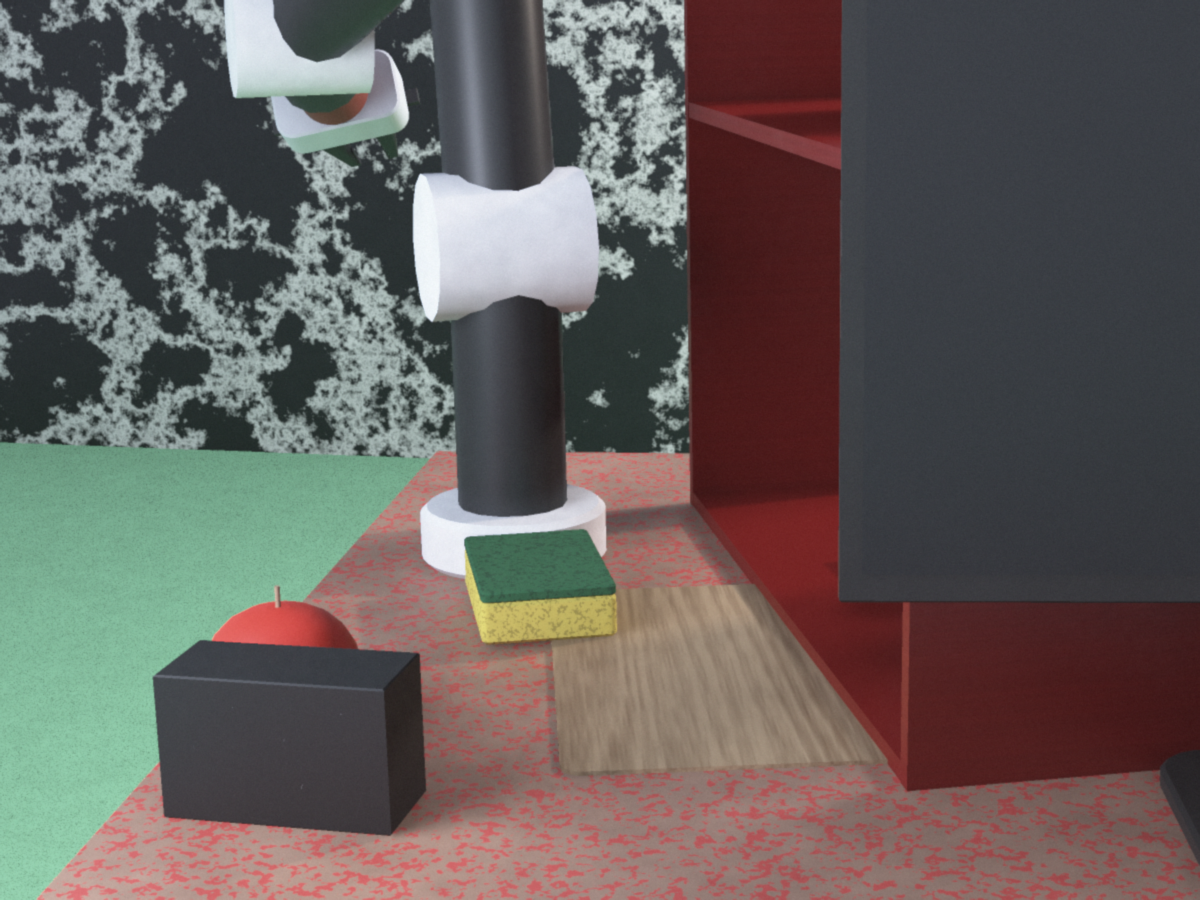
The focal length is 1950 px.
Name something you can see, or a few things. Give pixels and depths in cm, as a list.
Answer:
- box (291, 736): 82.5 cm

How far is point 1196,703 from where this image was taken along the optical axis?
87.0 centimetres

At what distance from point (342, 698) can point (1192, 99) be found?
0.413 meters

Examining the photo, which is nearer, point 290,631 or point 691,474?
point 290,631

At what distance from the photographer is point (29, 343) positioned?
459.7cm

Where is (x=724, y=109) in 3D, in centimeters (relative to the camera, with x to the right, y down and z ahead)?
(7.6, -20.7, 118.6)

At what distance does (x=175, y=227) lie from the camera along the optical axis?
14.559ft

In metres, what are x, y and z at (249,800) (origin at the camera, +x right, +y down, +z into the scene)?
(-0.151, 0.151, 0.837)

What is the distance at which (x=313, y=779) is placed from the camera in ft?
2.714

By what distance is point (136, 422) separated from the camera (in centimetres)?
457.9

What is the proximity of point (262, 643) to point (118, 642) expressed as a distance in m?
2.440

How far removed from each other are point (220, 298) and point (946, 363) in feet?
12.623

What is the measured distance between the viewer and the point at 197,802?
84.3 centimetres

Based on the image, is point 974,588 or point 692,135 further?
point 692,135

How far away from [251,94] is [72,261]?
3301 mm

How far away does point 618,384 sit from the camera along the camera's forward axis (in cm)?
427.5

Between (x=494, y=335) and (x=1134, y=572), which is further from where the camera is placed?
(x=494, y=335)

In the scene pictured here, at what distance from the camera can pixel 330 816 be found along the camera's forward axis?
0.829 m
